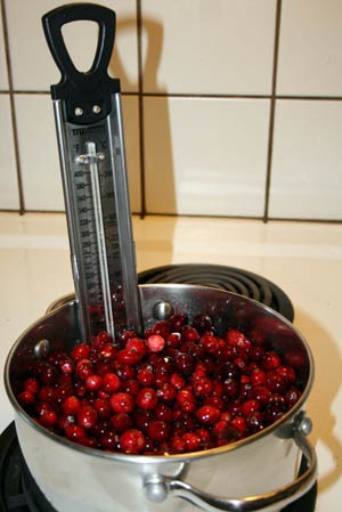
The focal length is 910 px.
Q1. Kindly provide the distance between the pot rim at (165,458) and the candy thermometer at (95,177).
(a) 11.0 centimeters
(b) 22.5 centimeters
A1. b

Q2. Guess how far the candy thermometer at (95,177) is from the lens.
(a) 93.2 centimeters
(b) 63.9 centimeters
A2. b

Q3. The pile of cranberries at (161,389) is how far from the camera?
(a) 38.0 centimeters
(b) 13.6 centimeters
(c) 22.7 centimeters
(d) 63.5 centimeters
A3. d

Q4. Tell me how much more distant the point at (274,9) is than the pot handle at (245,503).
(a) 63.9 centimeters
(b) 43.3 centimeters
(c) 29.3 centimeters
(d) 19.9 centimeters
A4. b

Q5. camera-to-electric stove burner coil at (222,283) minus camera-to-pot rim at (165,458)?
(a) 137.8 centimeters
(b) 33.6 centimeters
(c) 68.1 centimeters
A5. b

